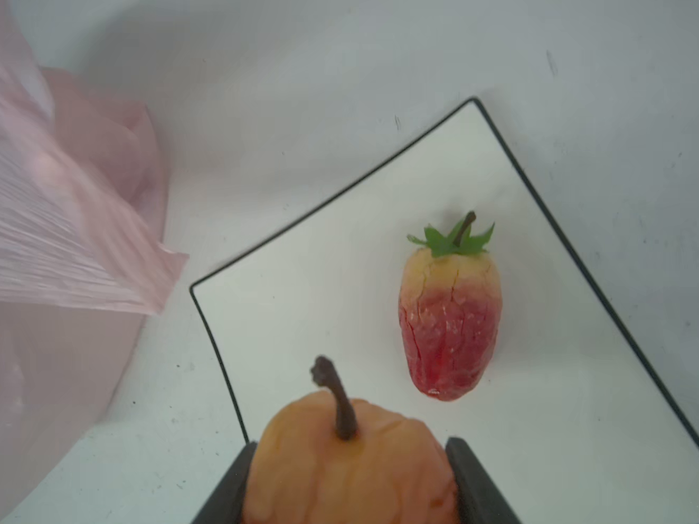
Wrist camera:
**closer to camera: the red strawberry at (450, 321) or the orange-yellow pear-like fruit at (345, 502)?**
orange-yellow pear-like fruit

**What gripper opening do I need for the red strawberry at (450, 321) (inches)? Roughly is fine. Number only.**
2

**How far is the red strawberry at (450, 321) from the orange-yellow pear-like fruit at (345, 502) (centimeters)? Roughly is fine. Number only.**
11

